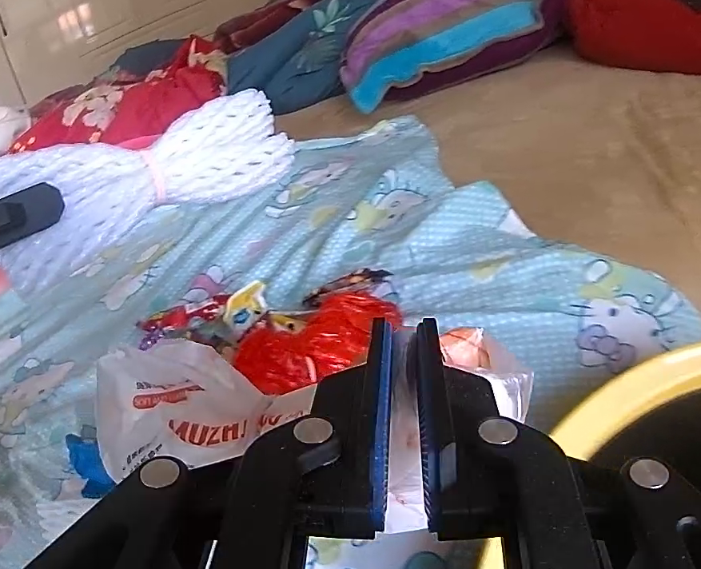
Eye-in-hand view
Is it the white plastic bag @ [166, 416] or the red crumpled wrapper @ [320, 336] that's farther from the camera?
red crumpled wrapper
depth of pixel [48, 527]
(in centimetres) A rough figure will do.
28
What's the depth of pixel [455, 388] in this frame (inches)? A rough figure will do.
4
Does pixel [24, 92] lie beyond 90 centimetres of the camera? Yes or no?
Yes
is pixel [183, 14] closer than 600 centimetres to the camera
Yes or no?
Yes
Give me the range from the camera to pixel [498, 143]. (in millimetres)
548
